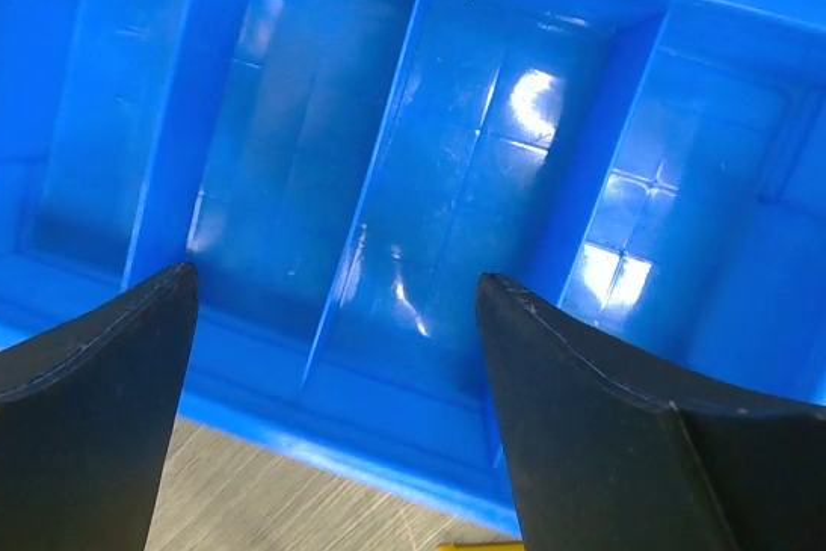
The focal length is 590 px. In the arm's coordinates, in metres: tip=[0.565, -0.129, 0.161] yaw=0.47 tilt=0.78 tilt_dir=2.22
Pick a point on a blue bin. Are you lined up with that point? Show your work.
Blue bin: at (337, 89)
Where the gripper would land if lowered straight down: (389, 221)
Gap right in the picture: about -0.024 m
Gap up in the picture: about 0.061 m
Picture right, in the arm's axes = (cos(yaw), sin(yaw)) = (cos(0.47), sin(0.47)) = (0.892, 0.453)
Picture up, in the arm's axes = (-sin(yaw), cos(yaw)) = (-0.453, 0.892)
Move = gap right * picture right + gap up * picture up = -0.024 * (0.892, 0.453) + 0.061 * (-0.453, 0.892) = (-0.049, 0.044) m
Target = tip + move = (0.565, -0.129) + (-0.049, 0.044) = (0.516, -0.085) m
Length of the move = sqrt((-0.049)^2 + 0.044^2) = 0.066 m
Lined up (within 0.02 m)? 0.066 >= 0.02, so no
